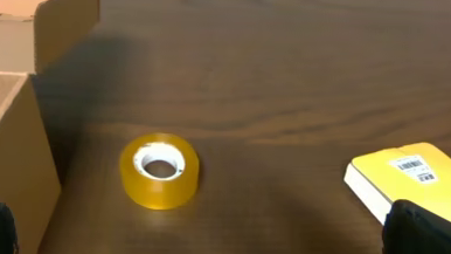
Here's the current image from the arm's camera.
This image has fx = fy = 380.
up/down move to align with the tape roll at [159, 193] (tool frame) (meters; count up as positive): -0.092
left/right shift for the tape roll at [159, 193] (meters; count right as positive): -0.025
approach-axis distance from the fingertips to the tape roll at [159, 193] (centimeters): 12.7
